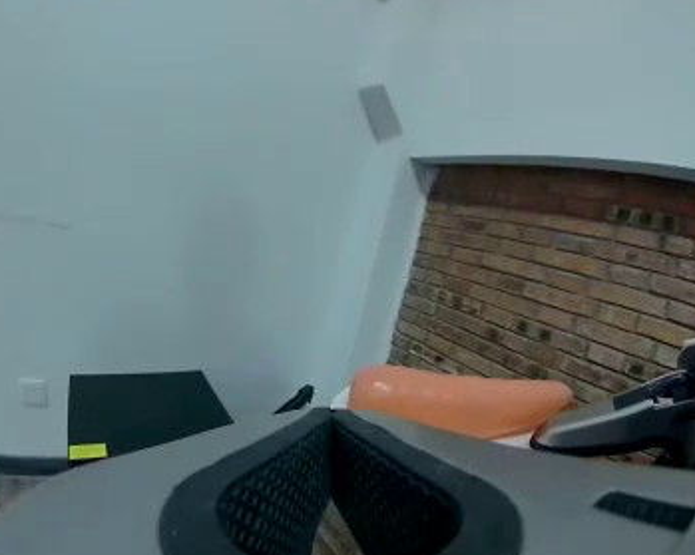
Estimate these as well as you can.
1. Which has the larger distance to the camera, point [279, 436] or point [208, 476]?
Point [279, 436]
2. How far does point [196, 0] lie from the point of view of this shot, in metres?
~0.596 metres
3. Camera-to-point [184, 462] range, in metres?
~0.066 metres
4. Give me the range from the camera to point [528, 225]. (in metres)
~0.882 metres
